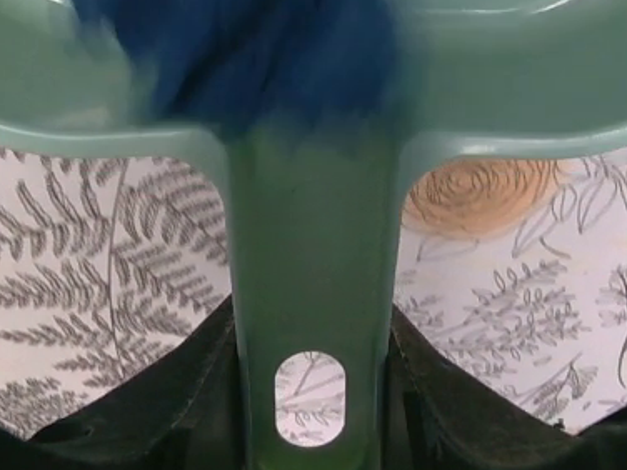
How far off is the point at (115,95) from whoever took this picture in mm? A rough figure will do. Depth: 98mm.
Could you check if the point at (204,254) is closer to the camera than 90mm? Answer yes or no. No.
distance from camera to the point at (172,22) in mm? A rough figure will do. I'd estimate 94mm.
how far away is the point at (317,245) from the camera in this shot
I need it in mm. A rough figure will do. It's about 104mm away.
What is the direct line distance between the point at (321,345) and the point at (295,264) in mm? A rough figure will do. Around 17mm.
